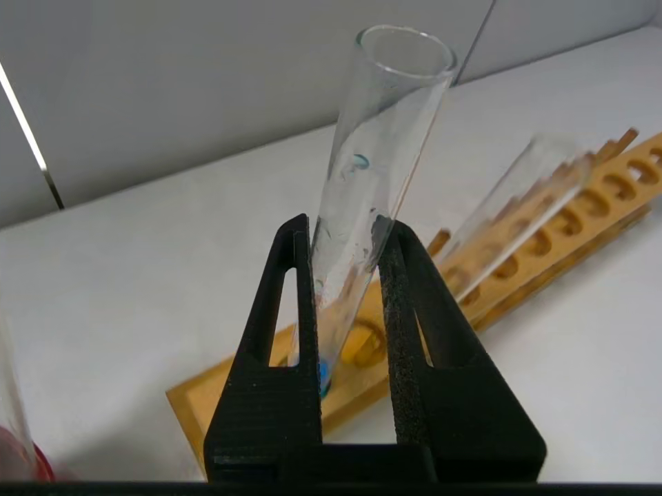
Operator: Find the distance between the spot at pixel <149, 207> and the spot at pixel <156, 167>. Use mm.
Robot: 37 mm.
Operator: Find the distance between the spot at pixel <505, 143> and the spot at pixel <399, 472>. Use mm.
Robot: 440 mm.
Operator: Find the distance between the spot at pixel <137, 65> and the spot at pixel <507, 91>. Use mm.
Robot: 401 mm.
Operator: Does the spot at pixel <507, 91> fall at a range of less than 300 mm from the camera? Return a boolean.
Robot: False
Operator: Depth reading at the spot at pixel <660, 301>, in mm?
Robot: 359 mm.
